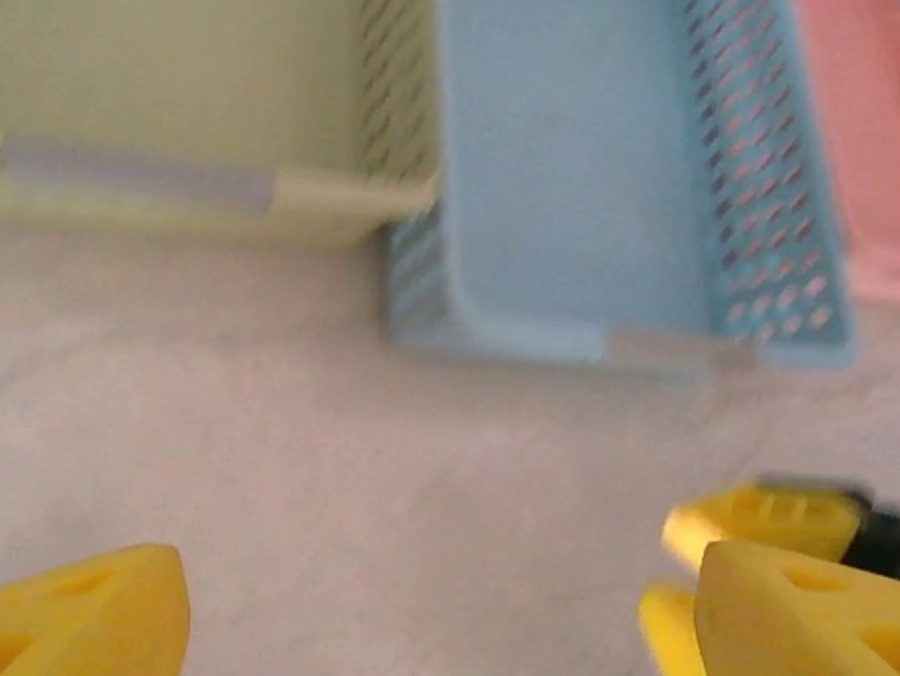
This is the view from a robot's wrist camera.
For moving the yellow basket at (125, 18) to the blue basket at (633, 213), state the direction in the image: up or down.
down
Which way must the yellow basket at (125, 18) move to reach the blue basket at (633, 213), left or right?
right
